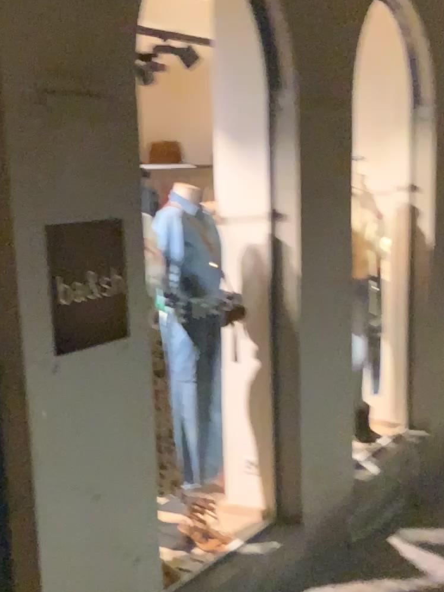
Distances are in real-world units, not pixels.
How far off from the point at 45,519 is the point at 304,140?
2.29 metres

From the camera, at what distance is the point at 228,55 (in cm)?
447

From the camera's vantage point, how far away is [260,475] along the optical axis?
468 centimetres

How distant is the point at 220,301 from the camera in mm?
4236

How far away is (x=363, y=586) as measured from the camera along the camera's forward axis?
14.6 ft

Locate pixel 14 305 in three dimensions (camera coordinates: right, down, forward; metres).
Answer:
(-0.61, 0.03, 2.79)

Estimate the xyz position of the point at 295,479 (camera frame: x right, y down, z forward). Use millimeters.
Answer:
(359, 889, 4586)

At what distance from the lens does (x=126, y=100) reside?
3180mm

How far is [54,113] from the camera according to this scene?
290 centimetres

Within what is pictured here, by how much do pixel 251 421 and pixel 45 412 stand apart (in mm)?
1867

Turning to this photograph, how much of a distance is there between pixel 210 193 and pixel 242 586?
183 centimetres

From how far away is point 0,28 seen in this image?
2.69m

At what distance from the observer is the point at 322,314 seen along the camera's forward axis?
464 centimetres

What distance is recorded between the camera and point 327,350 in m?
4.68

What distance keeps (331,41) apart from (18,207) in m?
2.34

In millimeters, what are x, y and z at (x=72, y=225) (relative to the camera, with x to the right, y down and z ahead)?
(-467, -221, 2986)
